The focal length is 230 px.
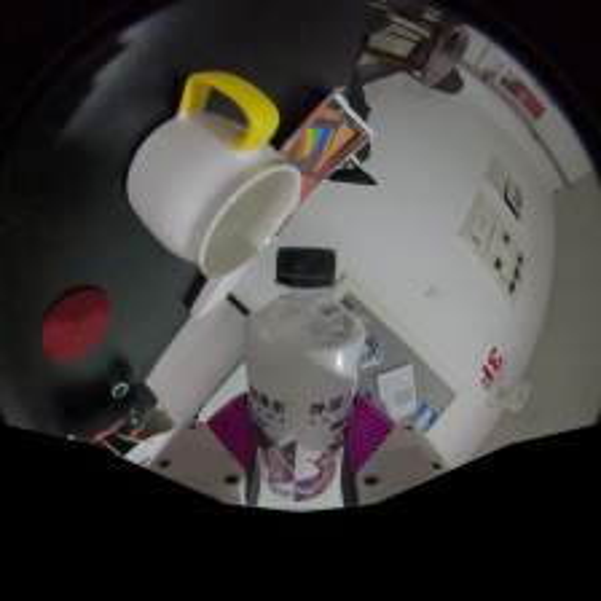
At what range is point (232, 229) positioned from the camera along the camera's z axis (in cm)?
14.3

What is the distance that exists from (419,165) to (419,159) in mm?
52

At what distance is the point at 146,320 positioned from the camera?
9.93 inches

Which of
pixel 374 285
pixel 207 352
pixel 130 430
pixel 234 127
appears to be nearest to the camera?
pixel 234 127

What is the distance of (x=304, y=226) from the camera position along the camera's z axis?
115.6 centimetres

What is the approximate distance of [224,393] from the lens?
2.187 feet

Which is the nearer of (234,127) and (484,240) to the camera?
(234,127)

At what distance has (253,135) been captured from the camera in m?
0.079

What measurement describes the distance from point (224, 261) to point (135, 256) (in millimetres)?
99

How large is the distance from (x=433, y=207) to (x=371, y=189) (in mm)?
415

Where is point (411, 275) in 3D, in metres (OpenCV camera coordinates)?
(0.599, -0.134, 1.166)

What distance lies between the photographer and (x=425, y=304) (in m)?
1.162

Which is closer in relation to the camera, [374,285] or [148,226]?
[148,226]

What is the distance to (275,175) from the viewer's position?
0.116m

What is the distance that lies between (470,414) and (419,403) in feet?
1.772

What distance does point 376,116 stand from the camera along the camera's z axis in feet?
3.982

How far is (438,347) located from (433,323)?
0.148 meters

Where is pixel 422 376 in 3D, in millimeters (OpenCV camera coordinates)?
(671, 426, 1120)

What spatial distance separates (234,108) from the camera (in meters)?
0.123

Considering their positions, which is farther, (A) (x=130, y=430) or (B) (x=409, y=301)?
(B) (x=409, y=301)

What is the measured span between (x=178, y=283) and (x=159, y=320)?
0.232ft

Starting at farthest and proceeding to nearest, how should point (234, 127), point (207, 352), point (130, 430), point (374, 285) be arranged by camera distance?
point (374, 285) > point (207, 352) > point (130, 430) > point (234, 127)

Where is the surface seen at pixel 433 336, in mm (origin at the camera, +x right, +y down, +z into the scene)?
(741, 207, 1155)
